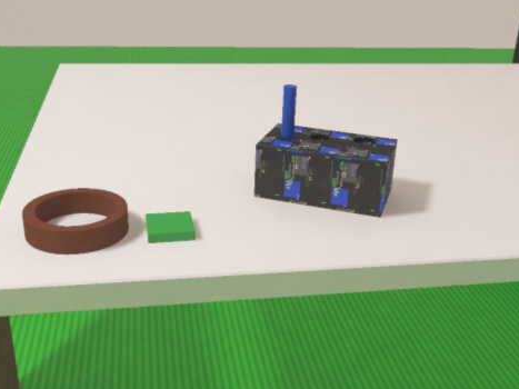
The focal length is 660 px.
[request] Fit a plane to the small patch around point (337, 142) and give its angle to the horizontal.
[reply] 0 deg.
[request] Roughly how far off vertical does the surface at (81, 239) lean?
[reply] 0 deg.
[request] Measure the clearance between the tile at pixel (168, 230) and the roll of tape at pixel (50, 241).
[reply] 1.7 centimeters.
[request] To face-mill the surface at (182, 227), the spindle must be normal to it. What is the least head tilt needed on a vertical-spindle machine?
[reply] 2 deg.
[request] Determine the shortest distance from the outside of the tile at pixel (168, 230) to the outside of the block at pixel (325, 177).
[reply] 9.0 centimeters.
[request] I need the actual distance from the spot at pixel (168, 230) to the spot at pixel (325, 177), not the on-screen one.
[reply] 17.9 centimeters.
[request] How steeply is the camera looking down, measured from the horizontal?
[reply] 24 deg.
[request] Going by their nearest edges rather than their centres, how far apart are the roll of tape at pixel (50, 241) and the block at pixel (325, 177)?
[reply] 14.7 centimeters.
